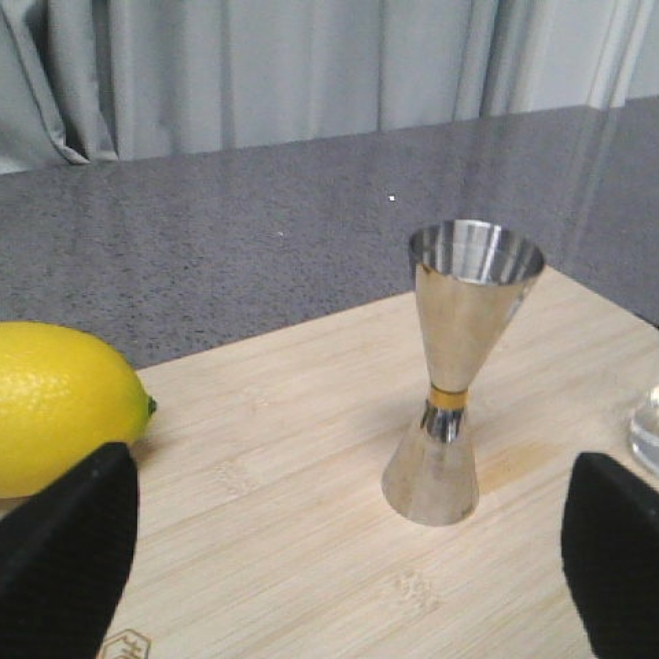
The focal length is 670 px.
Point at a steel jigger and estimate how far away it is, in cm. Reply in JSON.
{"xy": [474, 268], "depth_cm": 24.4}
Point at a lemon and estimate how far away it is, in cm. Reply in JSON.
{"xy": [19, 398], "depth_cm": 23.9}
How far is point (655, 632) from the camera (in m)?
0.087
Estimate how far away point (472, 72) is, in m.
0.819
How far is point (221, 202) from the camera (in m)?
0.569
